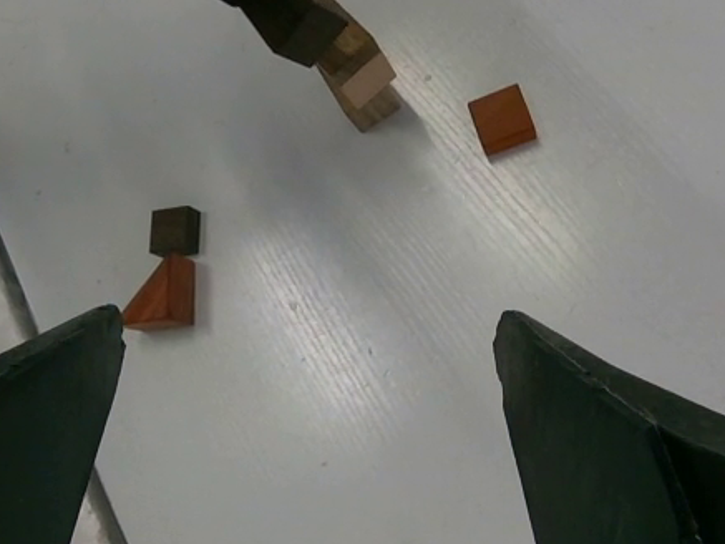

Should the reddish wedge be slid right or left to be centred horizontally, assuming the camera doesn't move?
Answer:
right
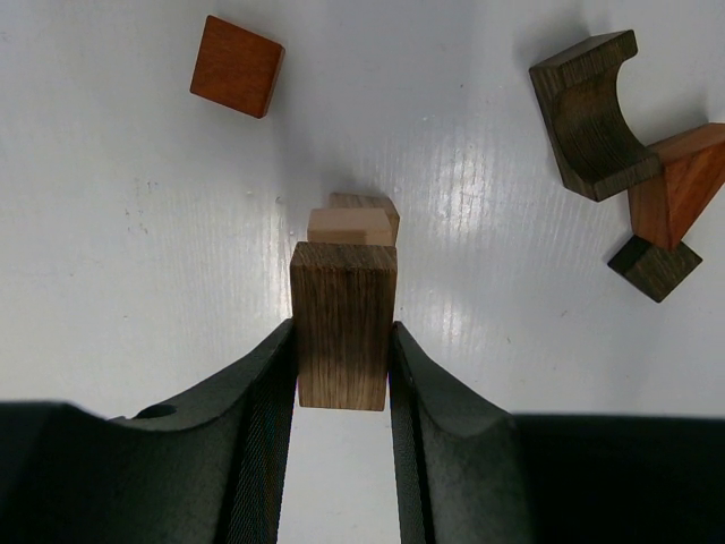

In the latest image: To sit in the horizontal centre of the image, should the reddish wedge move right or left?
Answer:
left
